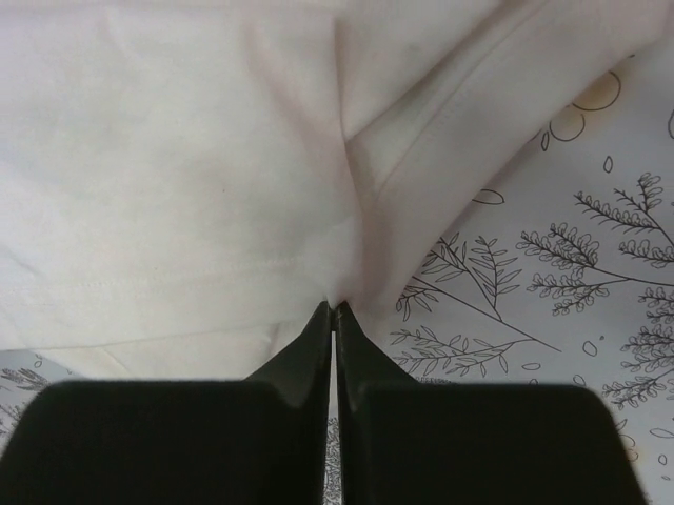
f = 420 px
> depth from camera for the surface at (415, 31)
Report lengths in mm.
Approximately 102mm
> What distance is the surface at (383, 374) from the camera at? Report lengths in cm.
Approximately 8.3cm
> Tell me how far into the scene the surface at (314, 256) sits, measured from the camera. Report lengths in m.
Approximately 0.140m
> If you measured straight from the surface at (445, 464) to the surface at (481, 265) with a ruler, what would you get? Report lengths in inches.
Approximately 4.6in
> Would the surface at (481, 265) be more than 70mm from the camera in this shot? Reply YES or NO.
YES
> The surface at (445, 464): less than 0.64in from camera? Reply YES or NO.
NO
